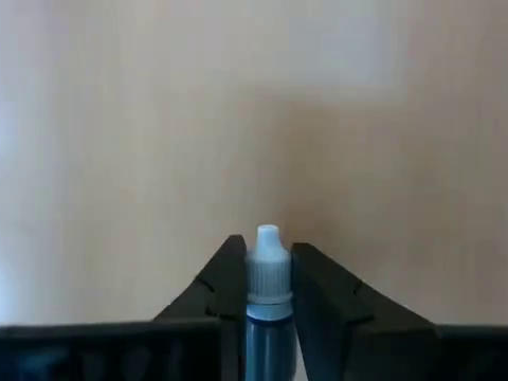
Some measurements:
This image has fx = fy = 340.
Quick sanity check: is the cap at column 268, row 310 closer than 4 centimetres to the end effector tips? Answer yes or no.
Yes.
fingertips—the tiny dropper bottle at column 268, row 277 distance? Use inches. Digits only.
0.9
